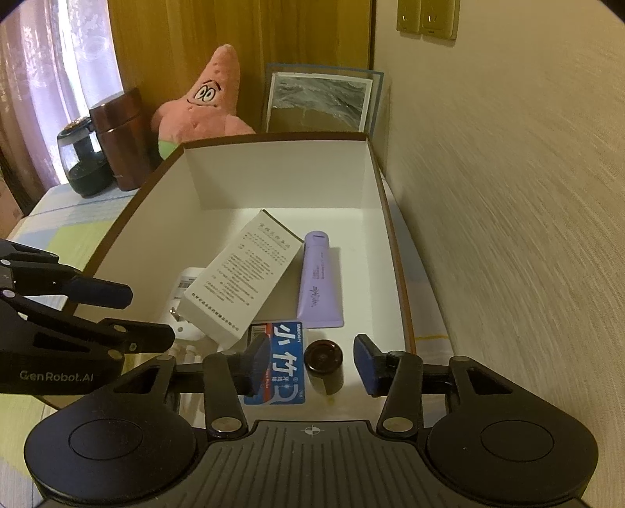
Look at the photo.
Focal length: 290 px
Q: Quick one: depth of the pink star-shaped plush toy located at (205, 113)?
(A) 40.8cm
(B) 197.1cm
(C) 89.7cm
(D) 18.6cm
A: A
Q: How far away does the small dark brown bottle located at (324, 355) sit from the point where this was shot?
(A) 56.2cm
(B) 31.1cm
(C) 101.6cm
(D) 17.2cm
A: D
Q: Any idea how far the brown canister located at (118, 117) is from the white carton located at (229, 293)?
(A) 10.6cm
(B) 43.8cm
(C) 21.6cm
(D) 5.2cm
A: B
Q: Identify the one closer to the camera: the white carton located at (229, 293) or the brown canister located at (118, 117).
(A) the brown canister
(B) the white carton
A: B
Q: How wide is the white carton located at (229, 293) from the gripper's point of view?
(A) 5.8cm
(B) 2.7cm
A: A
